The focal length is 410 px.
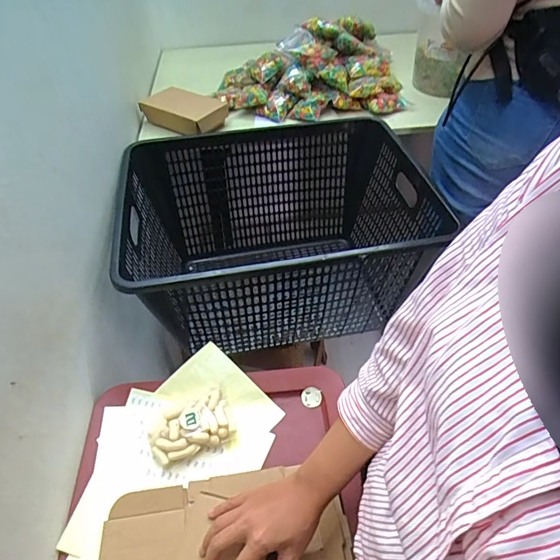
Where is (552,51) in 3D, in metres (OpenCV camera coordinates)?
(0.428, -0.359, 0.638)

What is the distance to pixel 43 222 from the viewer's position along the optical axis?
0.504 metres

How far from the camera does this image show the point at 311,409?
1.972ft

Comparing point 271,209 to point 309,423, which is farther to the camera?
point 271,209

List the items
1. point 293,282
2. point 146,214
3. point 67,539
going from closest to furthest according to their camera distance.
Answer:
point 67,539 → point 293,282 → point 146,214

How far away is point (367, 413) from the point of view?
41.0 centimetres

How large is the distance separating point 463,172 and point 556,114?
20.3 centimetres

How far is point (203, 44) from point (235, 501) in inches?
52.11

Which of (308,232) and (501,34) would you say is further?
(308,232)

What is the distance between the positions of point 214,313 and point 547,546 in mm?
570

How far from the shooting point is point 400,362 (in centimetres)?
38.0

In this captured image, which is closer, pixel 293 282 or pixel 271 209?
pixel 293 282

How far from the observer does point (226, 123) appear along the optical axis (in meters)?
0.948

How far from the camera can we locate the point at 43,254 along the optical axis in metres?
0.509

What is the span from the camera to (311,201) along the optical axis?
1.035 metres

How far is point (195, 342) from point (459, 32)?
0.701m

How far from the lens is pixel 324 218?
1.070 m

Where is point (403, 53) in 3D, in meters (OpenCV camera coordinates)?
(0.432, -0.794, 1.426)

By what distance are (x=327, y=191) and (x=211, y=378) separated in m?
0.590

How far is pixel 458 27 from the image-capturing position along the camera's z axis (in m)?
0.670

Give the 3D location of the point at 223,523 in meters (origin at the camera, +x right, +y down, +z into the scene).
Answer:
(-0.060, 0.259, 0.433)

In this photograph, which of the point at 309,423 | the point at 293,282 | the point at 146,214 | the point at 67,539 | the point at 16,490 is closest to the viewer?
the point at 16,490

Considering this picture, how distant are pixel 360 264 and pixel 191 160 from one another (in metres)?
0.480
